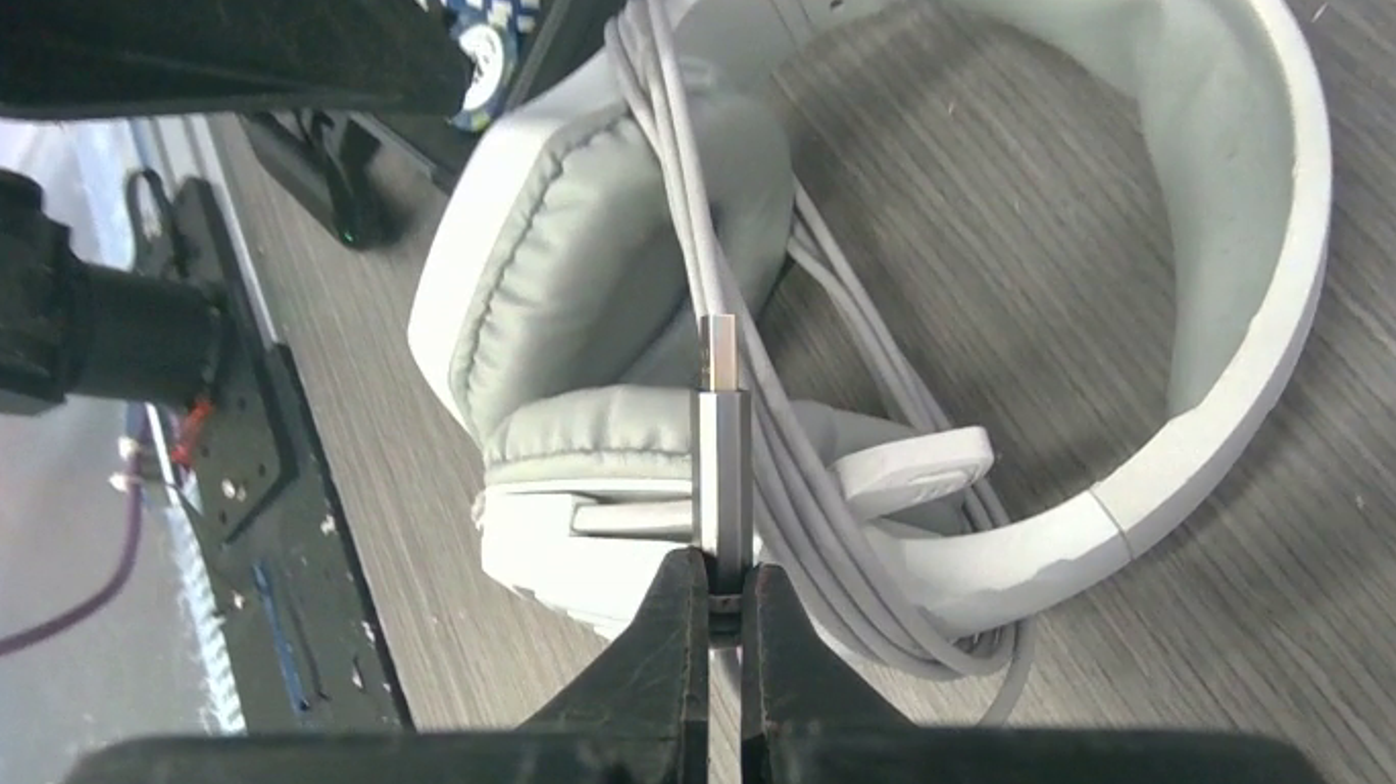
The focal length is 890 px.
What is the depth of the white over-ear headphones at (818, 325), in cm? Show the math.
True size: about 18.6 cm
Edge pixels: (411, 325), (1309, 325)
Apparent size = 1309 - 411 = 898 px
Distance = focal length * true size / apparent size = 890 * 18.6 / 898 = 18.4 cm
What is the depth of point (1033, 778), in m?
0.03
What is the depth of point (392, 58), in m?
0.16
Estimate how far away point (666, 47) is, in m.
0.19
